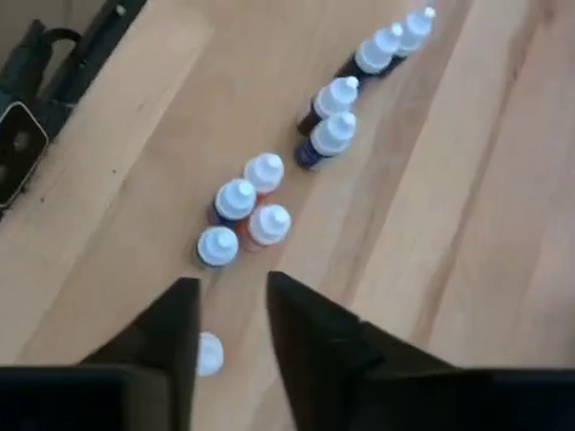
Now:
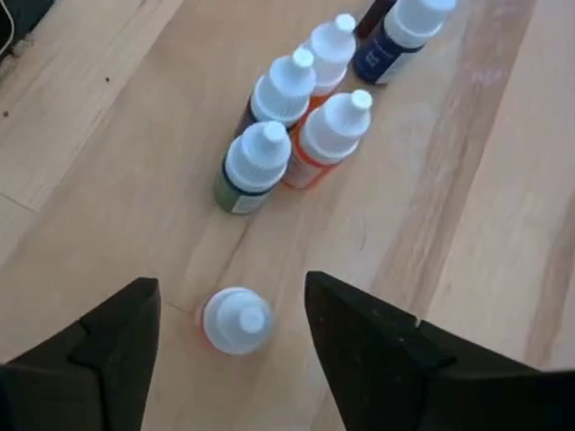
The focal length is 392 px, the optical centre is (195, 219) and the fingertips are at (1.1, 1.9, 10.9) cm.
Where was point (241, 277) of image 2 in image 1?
[210, 319]
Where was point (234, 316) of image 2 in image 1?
[201, 357]
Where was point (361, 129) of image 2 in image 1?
[283, 231]
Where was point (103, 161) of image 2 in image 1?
[113, 233]
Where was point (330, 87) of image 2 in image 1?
[269, 191]
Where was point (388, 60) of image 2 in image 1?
[314, 160]
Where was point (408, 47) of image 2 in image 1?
[327, 155]
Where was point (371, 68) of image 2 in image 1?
[304, 161]
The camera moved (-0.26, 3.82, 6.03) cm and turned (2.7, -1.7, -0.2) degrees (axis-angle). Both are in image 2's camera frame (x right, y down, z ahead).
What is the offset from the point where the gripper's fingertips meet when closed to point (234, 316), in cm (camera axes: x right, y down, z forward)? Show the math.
Same point in image 1: (201, 357)
Lens distortion: small
With the camera's turn undone = (201, 357) rotated by (-2.7, 1.7, 0.2) degrees = (212, 378)
Disparity in y = 378 - 316 = 62 px
Pixels from centre = 378 - 219 = 159 px
Depth = (focal length * move down - pixels from centre * move ahead) / disparity = (392 * 3.82 - 159 * 6.03) / 62 = (1497.44 - 958.77) / 62 = 538.67 / 62 = 8.7 cm
Right of the camera = (x - centre x) * depth / focal length = (234 - 195) * 8.7 / 392 = 0.9 cm
Down from the camera = (y - centre y) * depth / focal length = (316 - 219) * 8.7 / 392 = 2.2 cm
Offset = (right, down, depth) - fingertips = (0.9, 2.2, 8.7) - (1.1, 1.9, 10.9) = (-0.2, 0.3, -2.2) cm
If I closed now, would that point be between the fingertips? yes
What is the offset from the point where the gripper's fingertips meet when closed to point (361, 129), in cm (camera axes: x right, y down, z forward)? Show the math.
Same point in image 1: (283, 231)
Lens distortion: small
With the camera's turn undone = (283, 231) rotated by (-2.7, 1.7, 0.2) degrees = (295, 250)
Disparity in y = 250 - 129 = 121 px
Pixels from centre = 250 - 219 = 31 px
Depth = (focal length * move down - pixels from centre * move ahead) / disparity = (392 * 3.82 - 31 * 6.03) / 121 = (1497.44 - 186.93) / 121 = 1310.51 / 121 = 10.8 cm
Right of the camera = (x - centre x) * depth / focal length = (361 - 195) * 10.8 / 392 = 4.6 cm
Down from the camera = (y - centre y) * depth / focal length = (129 - 219) * 10.8 / 392 = -2.5 cm
Offset = (right, down, depth) - fingertips = (4.6, -2.5, 10.8) - (1.1, 1.9, 10.9) = (3.5, -4.4, -0.1) cm
If I closed now, would that point be between the fingertips? no
